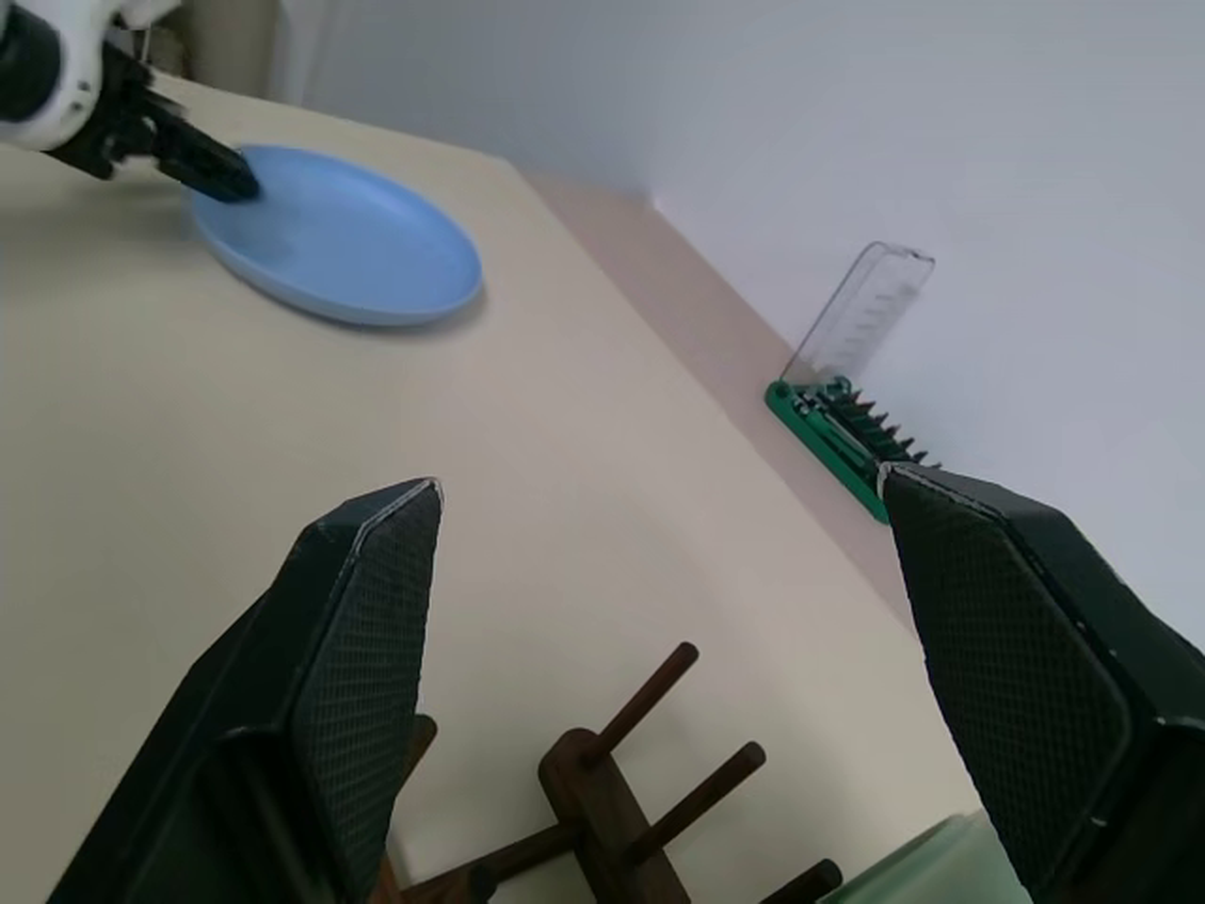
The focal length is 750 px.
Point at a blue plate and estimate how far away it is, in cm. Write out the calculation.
Pixel: (345, 221)
Endpoints: (242, 203), (473, 296)
Apparent size = √((473 - 242)² + (296 - 203)²) = 249 px
Actual size ≈ 15.4 cm
Distance from the camera = focal length · actual size / apparent size = 750 · 15.4 / 249 = 46.4 cm
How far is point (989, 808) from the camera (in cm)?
7.7
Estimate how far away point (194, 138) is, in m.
0.41
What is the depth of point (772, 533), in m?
0.48
